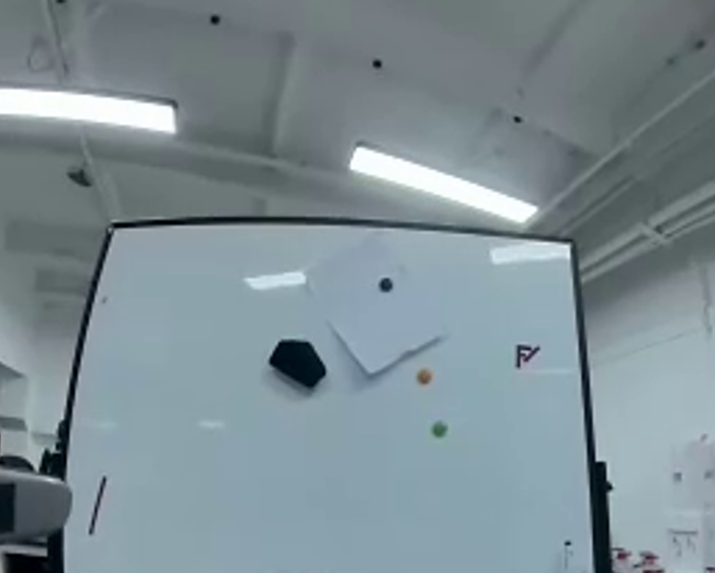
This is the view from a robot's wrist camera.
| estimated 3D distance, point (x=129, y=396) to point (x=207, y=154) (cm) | 312 |
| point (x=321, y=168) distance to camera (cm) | 392 |
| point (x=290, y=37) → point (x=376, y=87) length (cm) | 70 |
